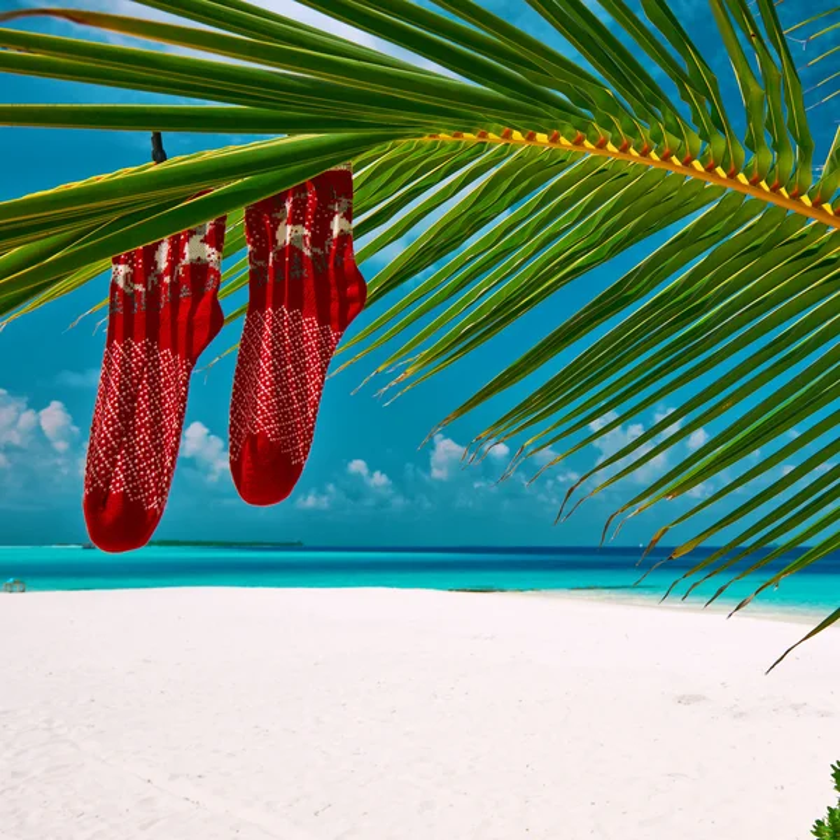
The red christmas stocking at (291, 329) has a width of 9 centimetres.
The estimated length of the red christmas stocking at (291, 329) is 31 centimetres.
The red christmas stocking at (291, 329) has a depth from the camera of 128 centimetres.
